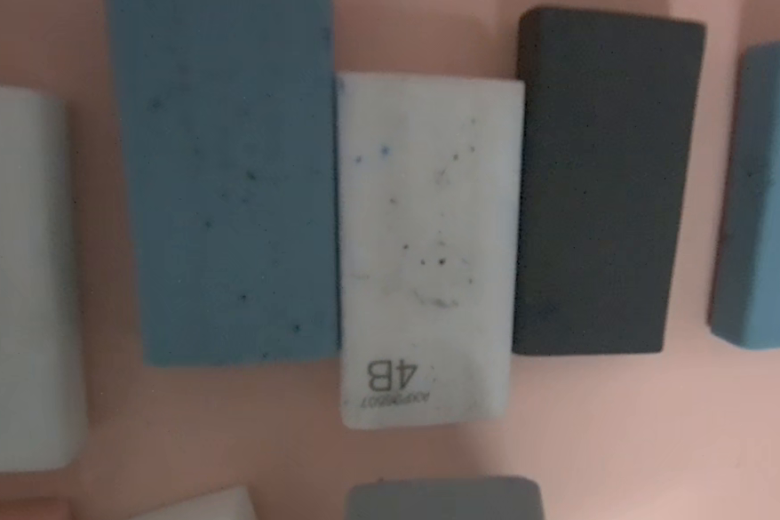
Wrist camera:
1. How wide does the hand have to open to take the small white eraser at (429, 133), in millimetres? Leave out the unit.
23
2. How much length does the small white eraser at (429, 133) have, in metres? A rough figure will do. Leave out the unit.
0.04
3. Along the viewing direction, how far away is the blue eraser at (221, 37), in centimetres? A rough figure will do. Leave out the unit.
6
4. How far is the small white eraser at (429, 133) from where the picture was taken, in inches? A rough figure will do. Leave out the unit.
3
